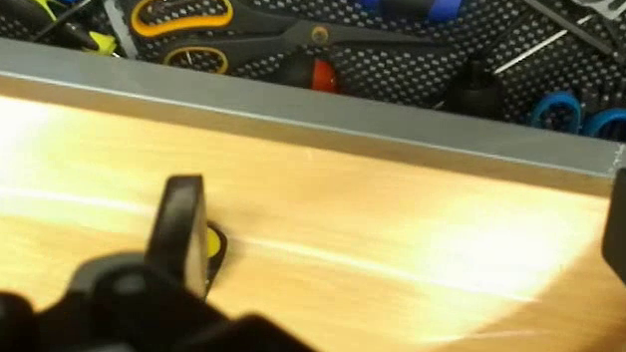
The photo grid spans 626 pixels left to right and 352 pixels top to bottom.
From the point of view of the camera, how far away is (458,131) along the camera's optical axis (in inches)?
17.06

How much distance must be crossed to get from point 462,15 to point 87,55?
0.242 metres

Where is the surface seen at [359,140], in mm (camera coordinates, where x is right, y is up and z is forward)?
(26, 20, 408)

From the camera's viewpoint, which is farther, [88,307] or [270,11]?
[270,11]

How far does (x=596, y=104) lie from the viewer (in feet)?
1.648

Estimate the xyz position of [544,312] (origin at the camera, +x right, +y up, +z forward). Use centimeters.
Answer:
(13.7, -8.1, 43.3)

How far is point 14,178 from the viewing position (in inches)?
16.46

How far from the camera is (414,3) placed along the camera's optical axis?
0.466 metres

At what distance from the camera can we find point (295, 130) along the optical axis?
0.407 m

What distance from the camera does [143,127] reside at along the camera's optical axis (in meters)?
0.394

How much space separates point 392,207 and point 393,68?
139mm

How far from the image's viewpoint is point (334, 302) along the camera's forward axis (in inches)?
17.55

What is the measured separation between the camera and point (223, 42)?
19.90 inches

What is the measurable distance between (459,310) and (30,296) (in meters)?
0.269

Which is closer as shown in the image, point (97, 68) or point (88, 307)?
point (88, 307)

